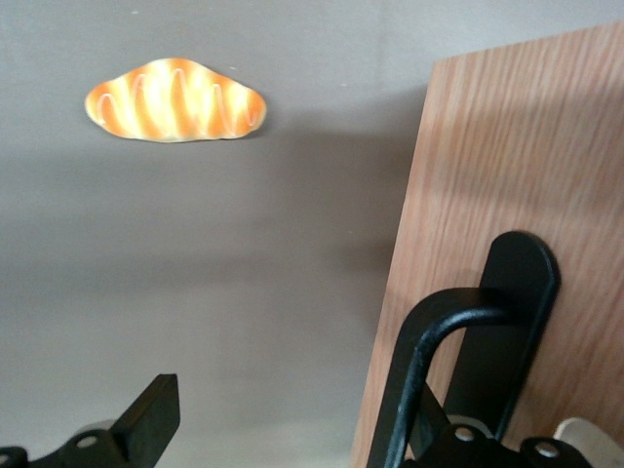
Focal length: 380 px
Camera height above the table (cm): 35.5
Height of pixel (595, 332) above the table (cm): 27.6
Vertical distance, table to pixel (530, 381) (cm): 26.3
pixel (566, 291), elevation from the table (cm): 26.2
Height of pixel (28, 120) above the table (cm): 0.0
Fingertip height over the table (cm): 22.0
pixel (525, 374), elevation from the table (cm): 26.2
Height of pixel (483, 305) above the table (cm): 25.1
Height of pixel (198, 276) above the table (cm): 0.0
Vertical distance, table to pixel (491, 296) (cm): 24.7
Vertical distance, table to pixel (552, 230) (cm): 24.9
